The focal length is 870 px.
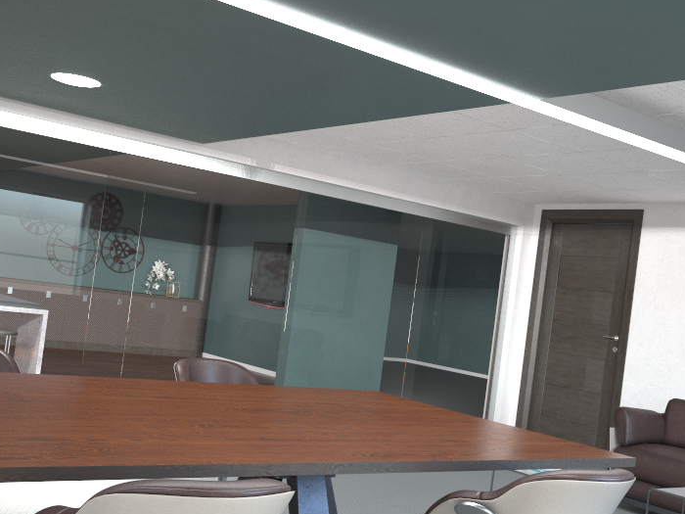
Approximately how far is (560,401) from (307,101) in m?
4.49

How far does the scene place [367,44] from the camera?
310 cm

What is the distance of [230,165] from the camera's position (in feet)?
20.2

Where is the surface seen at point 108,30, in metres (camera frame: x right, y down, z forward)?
(-0.92, -0.88, 3.38)

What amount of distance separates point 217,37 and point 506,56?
1.08 metres

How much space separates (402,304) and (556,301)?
1.51 meters

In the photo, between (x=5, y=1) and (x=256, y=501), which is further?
(x=5, y=1)

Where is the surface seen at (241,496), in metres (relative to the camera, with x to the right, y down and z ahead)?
(-0.18, 0.43, 1.53)

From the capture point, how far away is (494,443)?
2.84 meters

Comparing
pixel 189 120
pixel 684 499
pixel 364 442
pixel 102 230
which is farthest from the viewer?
pixel 102 230

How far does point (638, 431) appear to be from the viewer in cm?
562

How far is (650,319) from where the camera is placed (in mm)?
7006

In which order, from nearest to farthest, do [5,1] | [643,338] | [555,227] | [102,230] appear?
[5,1] → [102,230] → [643,338] → [555,227]

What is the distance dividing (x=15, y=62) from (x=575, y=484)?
3263 millimetres

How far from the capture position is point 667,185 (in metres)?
6.22

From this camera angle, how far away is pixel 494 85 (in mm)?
3474

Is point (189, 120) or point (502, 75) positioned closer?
point (502, 75)

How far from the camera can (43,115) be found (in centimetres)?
526

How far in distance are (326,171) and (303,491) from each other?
13.4 ft

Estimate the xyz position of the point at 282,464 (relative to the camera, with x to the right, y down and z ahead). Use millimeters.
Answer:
(-144, 496, 2061)

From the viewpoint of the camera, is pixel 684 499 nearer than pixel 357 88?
No

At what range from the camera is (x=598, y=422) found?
730 cm

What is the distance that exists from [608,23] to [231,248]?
3961 mm
